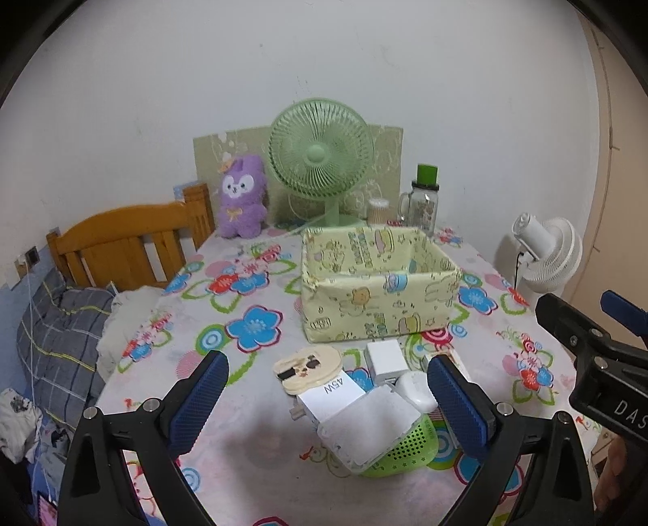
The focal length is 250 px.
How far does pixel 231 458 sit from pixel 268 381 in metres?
0.104

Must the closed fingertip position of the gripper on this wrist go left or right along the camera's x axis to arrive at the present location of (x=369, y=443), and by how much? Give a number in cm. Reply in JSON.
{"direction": "right", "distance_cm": 3.6}

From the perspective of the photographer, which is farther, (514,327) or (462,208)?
(462,208)

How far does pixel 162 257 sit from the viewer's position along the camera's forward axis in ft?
2.349

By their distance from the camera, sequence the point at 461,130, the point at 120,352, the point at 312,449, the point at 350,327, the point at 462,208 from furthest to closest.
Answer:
the point at 462,208 > the point at 461,130 > the point at 120,352 > the point at 350,327 > the point at 312,449

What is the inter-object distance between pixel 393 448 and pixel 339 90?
743 millimetres

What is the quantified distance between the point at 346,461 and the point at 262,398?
12.4 centimetres

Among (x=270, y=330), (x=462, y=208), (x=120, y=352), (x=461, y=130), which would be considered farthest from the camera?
(x=462, y=208)

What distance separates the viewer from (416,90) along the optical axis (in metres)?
0.508

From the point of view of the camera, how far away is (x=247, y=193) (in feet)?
1.892

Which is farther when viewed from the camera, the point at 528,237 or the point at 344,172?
the point at 528,237

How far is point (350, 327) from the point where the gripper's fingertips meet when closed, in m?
0.175

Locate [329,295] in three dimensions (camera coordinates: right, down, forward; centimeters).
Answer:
(0.4, 1.4, 27.0)

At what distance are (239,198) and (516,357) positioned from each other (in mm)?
659

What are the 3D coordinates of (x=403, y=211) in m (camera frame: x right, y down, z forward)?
(0.231, -0.214, 0.701)

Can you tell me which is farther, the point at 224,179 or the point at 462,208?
the point at 462,208

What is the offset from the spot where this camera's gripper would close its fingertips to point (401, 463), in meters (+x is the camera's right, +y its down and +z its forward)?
(0.068, 0.128, 0.044)

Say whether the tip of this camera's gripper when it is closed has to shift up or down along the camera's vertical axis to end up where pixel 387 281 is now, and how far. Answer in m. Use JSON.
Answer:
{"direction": "up", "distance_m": 0.036}

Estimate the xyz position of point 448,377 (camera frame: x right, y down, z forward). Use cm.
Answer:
(4.9, 3.8, 8.7)

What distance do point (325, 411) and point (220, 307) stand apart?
0.848 feet

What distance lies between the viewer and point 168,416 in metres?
0.061

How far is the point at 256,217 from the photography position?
606 millimetres

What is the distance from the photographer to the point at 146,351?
0.965 feet

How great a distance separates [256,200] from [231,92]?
1.094ft

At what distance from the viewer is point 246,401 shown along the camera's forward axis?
244 mm

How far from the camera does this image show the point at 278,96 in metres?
0.518

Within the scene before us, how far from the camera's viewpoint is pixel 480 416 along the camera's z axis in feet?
0.201
